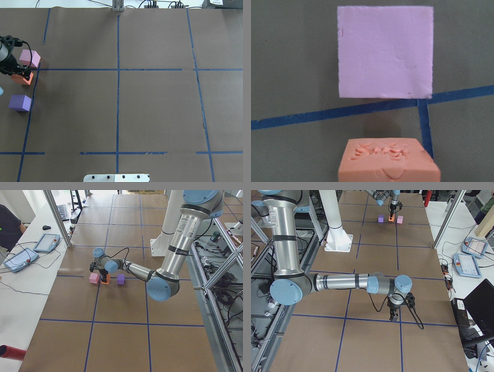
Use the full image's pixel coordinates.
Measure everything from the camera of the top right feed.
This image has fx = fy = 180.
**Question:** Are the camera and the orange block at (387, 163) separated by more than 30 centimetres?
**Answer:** Nope.

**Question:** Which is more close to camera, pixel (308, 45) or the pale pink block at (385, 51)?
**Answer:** pale pink block at (385, 51)

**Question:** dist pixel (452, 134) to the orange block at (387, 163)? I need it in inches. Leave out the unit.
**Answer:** 3.9

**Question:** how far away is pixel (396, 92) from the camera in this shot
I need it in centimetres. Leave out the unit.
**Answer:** 11.7

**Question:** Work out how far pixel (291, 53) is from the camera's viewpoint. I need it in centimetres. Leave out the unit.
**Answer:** 17.2

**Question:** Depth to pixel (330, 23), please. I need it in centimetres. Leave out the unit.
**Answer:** 17.0

